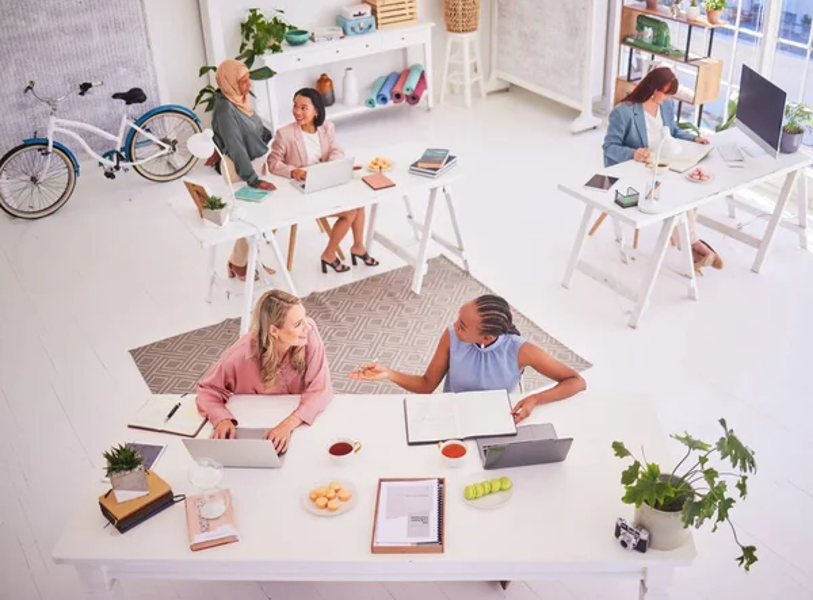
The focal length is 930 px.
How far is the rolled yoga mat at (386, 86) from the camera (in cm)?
784.4
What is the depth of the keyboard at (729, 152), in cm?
531.6
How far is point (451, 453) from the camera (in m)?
3.06
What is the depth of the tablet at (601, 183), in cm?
504.3
